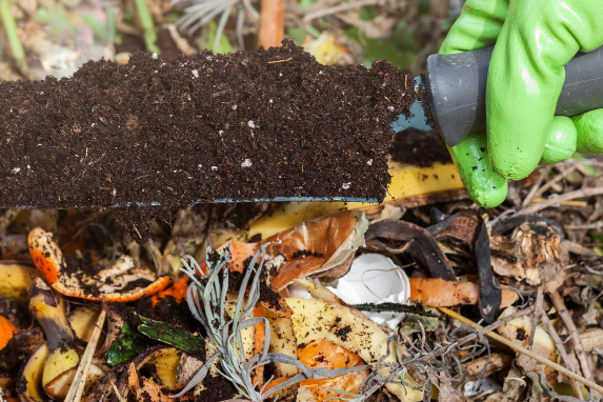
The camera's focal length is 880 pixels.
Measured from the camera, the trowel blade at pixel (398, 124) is 30.7 centimetres away.
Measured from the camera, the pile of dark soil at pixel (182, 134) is 30.1 centimetres away.
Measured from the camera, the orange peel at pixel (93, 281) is 31.0 centimetres away.
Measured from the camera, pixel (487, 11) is 31.7 centimetres away.
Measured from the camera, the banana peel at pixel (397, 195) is 33.5 centimetres away.
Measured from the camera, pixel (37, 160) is 30.7 centimetres away.
